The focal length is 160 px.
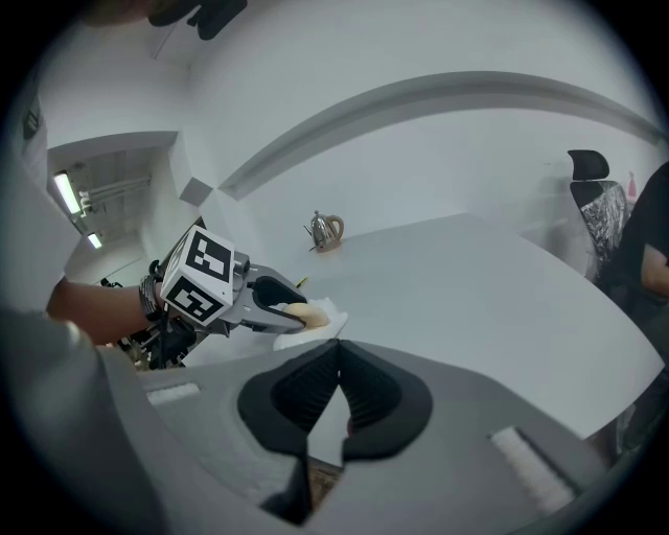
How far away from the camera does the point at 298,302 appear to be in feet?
0.881

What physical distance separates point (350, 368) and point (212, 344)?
47.5cm

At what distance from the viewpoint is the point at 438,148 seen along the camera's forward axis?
24.77 inches

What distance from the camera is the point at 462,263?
352mm

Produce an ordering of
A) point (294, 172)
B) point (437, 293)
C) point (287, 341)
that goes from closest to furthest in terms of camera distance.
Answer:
point (287, 341) → point (437, 293) → point (294, 172)

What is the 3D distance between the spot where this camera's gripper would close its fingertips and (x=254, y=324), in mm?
139

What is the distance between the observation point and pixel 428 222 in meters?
0.785

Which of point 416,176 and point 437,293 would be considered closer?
point 437,293

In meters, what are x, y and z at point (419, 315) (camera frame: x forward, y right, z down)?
(0.267, 0.153, 0.094)

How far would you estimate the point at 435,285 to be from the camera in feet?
1.057

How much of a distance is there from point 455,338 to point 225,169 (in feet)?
4.730

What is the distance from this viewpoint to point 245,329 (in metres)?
0.382

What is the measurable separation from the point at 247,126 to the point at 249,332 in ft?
3.728

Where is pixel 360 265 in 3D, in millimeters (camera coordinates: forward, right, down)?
(555, 81, 6)

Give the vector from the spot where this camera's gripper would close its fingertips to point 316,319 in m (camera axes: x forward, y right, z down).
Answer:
(0.146, -0.028, 0.038)

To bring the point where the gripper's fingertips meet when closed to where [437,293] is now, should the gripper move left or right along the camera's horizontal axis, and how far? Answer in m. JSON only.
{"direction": "right", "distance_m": 0.218}

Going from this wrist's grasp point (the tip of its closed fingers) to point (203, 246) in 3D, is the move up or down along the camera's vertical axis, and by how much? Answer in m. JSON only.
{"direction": "up", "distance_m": 0.073}

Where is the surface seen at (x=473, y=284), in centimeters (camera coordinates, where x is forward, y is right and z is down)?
(27.4, 28.7, 4.3)

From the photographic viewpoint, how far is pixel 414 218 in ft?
2.770

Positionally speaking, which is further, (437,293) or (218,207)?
(218,207)

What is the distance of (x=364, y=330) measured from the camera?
0.282 metres

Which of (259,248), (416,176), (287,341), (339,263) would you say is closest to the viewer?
(287,341)

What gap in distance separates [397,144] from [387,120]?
0.469 feet

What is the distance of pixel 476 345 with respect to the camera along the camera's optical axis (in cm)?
16.9

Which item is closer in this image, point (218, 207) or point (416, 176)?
point (416, 176)

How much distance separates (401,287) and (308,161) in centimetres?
91.0

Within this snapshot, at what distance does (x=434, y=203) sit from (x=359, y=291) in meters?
0.725
